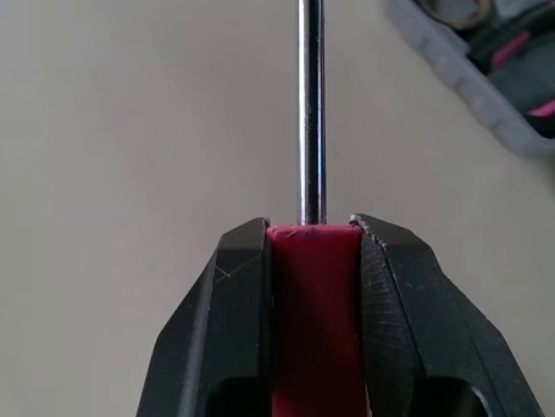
Seen from the camera, the pink-handled driver seen at (x=311, y=87) lies at a depth of 96 millimeters.
Measured from the camera, pixel (x=304, y=394) is 84 millimeters away.
How much farther pixel (x=499, y=72) is than pixel (x=99, y=233) from the camera: 36 millimeters.
Seen from the camera, of pixel (x=450, y=295) and pixel (x=471, y=92) the further one is pixel (x=471, y=92).
The camera sees pixel (x=312, y=392) at a depth of 84 millimeters.
